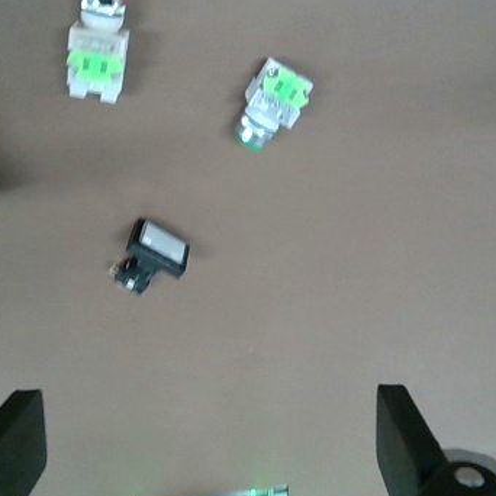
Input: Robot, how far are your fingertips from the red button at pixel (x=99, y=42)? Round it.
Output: 0.28 m.
